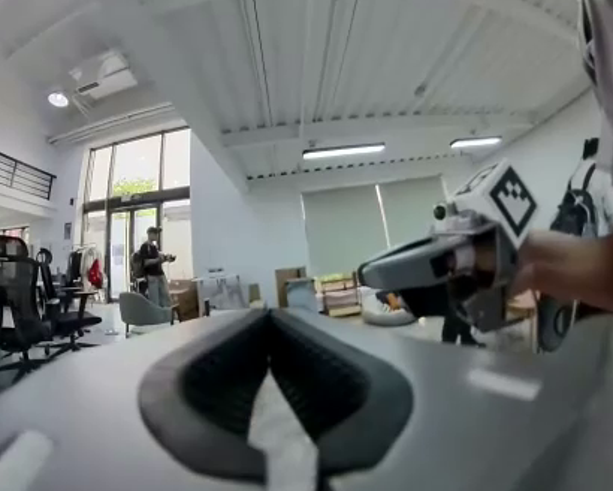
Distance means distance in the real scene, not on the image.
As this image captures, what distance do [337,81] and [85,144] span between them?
7176mm

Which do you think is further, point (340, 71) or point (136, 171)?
point (136, 171)

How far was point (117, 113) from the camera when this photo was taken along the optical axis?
3795 millimetres

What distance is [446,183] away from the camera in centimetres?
546.9

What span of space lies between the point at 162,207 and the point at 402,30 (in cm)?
563.0

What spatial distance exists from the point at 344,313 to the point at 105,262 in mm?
5794

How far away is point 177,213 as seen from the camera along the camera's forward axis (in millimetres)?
4769

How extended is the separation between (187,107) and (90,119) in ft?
17.79

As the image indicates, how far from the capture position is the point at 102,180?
451.4 cm

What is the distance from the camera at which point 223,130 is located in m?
2.57

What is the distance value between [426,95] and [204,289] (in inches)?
194.23

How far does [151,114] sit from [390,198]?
20.962ft

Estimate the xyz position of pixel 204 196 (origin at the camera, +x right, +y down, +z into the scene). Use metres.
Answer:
(-2.275, -1.042, 4.589)

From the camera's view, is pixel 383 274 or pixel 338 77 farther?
pixel 338 77

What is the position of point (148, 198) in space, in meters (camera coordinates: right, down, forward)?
(-3.897, -1.051, 4.650)

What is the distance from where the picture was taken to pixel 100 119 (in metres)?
3.72

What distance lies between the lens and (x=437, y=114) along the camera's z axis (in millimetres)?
3001

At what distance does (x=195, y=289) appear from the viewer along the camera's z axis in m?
4.36

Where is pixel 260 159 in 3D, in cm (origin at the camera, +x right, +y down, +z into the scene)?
(-79.5, -153.7, 376.9)

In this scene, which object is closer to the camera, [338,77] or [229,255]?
[338,77]

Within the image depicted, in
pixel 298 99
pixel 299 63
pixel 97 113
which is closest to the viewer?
pixel 299 63

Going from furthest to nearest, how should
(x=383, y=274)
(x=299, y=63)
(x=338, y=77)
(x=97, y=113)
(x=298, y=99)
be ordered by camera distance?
(x=97, y=113) > (x=298, y=99) > (x=338, y=77) > (x=299, y=63) > (x=383, y=274)

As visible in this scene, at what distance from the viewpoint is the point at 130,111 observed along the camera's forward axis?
151.51 inches
